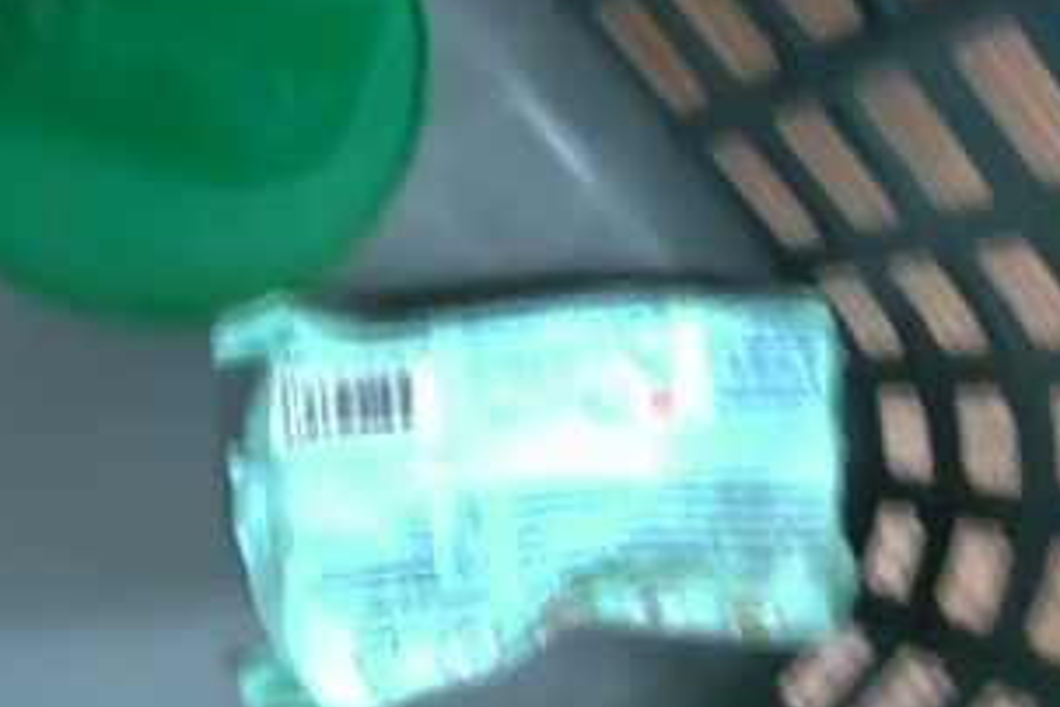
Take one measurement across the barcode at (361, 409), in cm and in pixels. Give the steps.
True span ≈ 2.3 cm
Opposite edges: (281, 409), (414, 409)
Span in pixels = 414 - 281 = 133 px
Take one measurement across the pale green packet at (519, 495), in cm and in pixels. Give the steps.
True span ≈ 11.5 cm
Opposite edges: (235, 519), (842, 468)
Span in pixels = √((842 - 235)² + (519 - 468)²) = 609 px
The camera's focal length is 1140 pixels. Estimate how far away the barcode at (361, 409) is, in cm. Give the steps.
Depth = focal length · true span / span in pixels = 1140 · 2.3 / 133 = 19.7 cm
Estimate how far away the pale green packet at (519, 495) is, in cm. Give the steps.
Depth = focal length · true span / span in pixels = 1140 · 11.5 / 609 = 21.5 cm
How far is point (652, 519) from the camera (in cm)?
21.7
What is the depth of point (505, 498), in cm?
21.2
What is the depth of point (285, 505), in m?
0.20
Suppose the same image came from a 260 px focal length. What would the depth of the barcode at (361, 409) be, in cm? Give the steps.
Depth = focal length · true span / span in pixels = 260 · 2.3 / 133 = 4.5 cm
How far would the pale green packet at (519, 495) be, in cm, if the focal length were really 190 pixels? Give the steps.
Depth = focal length · true span / span in pixels = 190 · 11.5 / 609 = 3.6 cm
